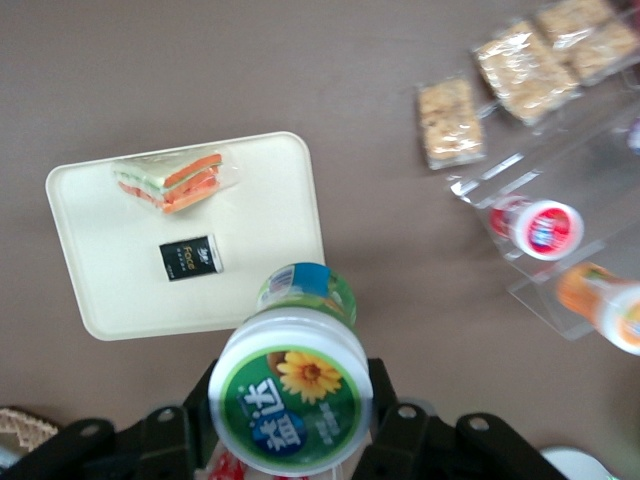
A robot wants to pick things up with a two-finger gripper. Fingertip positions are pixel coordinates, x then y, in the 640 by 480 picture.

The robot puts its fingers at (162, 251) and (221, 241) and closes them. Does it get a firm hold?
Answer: Yes

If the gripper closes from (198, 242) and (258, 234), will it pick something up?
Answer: No

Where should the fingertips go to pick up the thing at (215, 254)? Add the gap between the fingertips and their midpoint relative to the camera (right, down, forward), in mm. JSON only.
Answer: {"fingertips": [[187, 230], [201, 279]], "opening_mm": 75, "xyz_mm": [-186, 21, 552]}

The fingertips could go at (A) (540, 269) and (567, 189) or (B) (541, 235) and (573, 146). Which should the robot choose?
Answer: A

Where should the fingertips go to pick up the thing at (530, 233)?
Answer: [[518, 260], [552, 190]]

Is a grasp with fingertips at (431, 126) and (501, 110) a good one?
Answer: No

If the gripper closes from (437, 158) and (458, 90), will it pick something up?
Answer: No

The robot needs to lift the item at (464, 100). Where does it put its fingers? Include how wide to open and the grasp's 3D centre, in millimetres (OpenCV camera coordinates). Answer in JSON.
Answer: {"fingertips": [[412, 127], [483, 117]], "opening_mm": 86, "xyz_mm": [152, -146, 475]}

